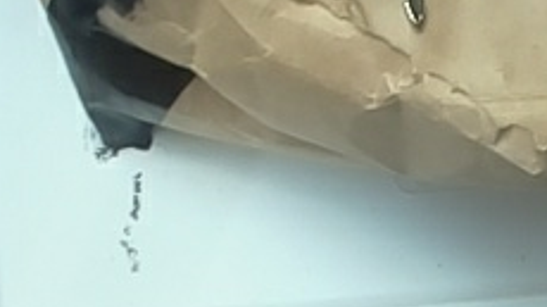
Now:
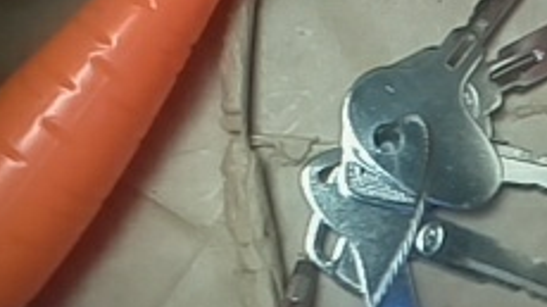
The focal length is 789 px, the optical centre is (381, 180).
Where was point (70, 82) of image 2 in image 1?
out of view
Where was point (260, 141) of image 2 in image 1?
out of view
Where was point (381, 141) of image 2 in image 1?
out of view
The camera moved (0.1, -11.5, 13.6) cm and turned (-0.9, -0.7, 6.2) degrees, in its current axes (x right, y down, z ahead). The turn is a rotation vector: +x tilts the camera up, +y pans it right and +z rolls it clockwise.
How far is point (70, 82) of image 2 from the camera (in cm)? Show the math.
Same point in image 1: out of view, so can't triangulate
Depth by eye ≈ 13.2 cm
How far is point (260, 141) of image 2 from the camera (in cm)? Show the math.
Same point in image 1: out of view, so can't triangulate
Depth by eye ≈ 15.5 cm
